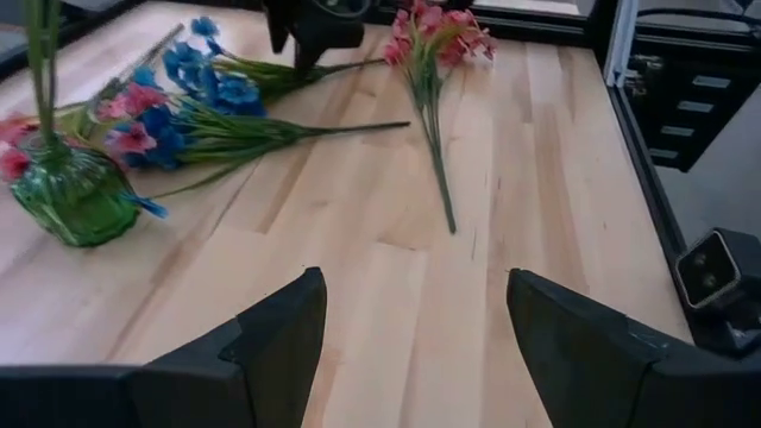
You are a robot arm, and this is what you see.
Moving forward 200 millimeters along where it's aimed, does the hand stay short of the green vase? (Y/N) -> N
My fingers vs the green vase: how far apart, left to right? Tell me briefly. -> 238 millimeters to the left.
